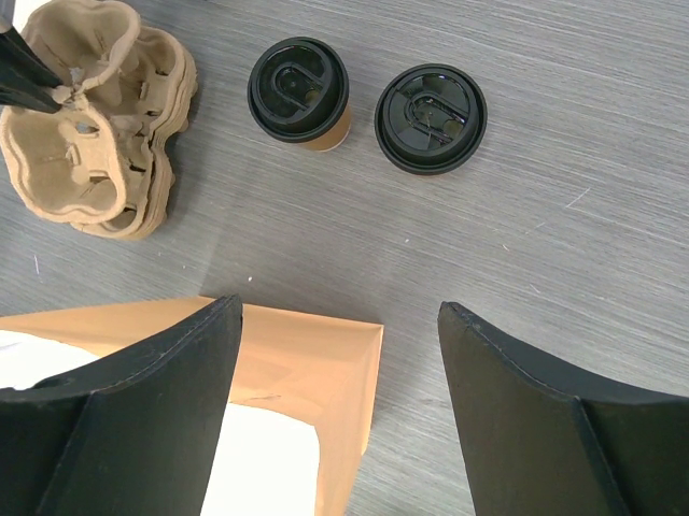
- Is the brown paper bag near (307, 368) a place that the black-lidded coffee cup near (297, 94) reaches by moving closer to the camera or farther from the camera?
- closer
- Does the black-lidded coffee cup have a width larger than 4 cm? Write 1 for yes and 0 for no.
- 1
- To get to the brown paper bag near (307, 368), what vertical direction in the photo does the black-lidded coffee cup need to move in?
- down
